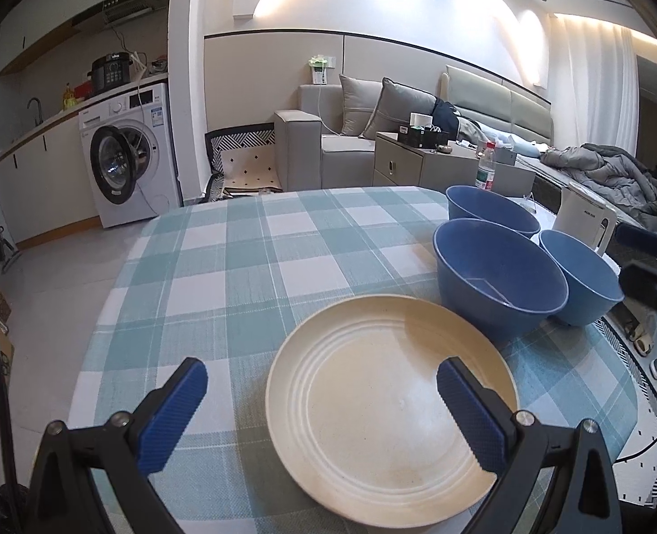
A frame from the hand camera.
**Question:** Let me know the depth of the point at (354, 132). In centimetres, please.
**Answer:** 176

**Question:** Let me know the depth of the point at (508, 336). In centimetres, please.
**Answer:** 22

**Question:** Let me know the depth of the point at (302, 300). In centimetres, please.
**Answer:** 31

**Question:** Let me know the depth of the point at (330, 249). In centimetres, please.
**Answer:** 40

